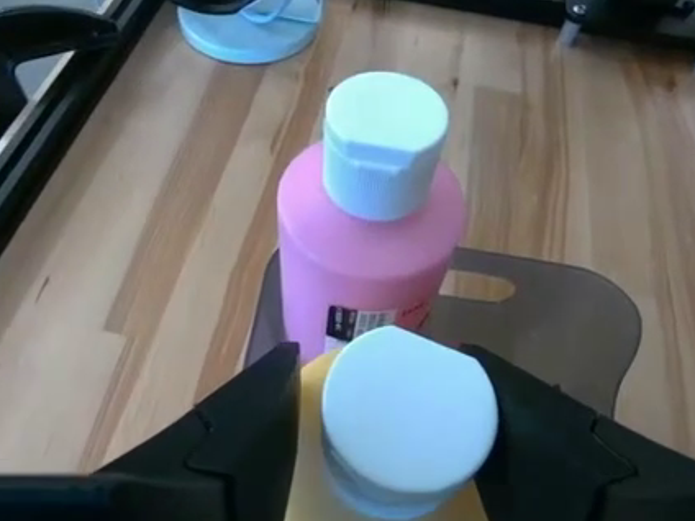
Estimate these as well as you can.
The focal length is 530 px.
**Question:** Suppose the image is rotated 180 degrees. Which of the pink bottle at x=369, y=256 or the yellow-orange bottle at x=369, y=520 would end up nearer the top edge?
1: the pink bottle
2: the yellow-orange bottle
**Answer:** 2

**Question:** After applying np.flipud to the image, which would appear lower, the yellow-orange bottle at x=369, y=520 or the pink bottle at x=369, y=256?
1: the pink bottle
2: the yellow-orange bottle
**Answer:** 1

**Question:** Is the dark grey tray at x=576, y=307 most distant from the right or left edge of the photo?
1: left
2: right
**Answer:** 1

